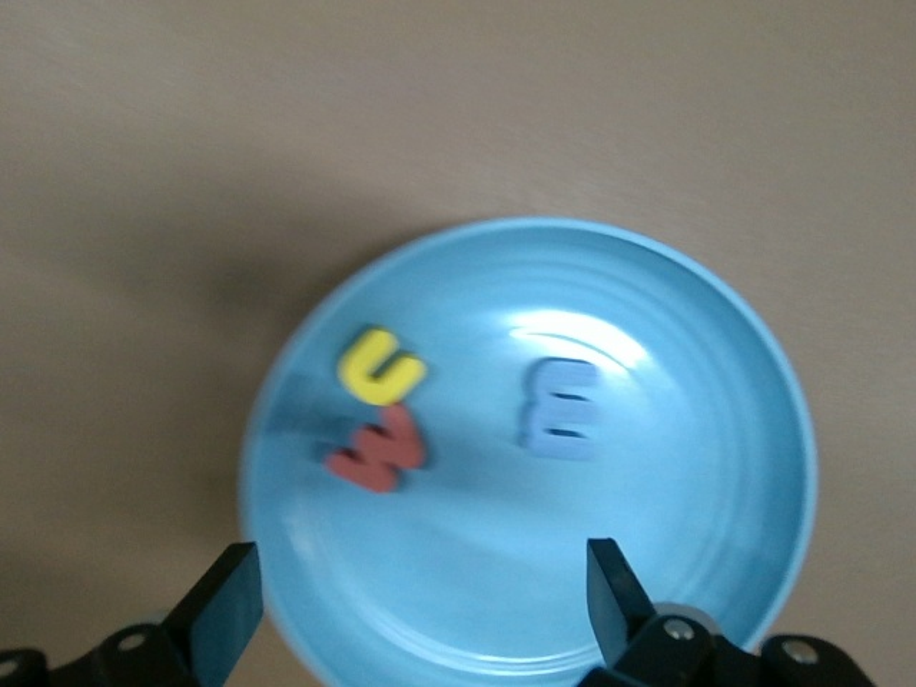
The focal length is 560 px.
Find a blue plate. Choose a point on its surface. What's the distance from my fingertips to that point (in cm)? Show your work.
Where the fingertips would meet: at (424, 547), depth ≈ 16.4 cm
Blue plate: at (687, 430), depth ≈ 20.7 cm
Ahead = object depth - fingertip depth = 20.7 - 16.4 = 4.3 cm
Right of the fingertips ≈ 9.6 cm
Down from the fingertips ≈ -2.8 cm
Straight-line distance = √(ahead² + right² + down²) = √(4.3² + 9.6² + (-2.8)²) = 10.9 cm
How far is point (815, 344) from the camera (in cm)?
21.0
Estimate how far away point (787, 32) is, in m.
0.191
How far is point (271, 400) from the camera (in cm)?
18.1
